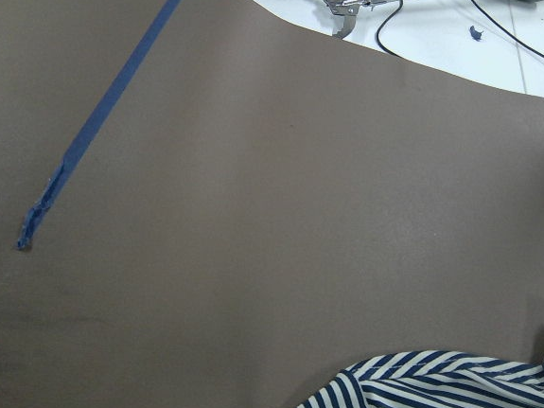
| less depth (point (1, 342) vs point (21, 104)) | point (1, 342) |
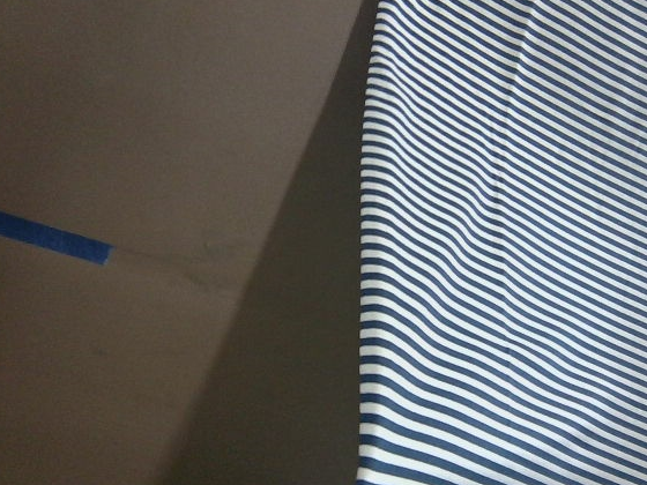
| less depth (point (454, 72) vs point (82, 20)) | point (82, 20) |
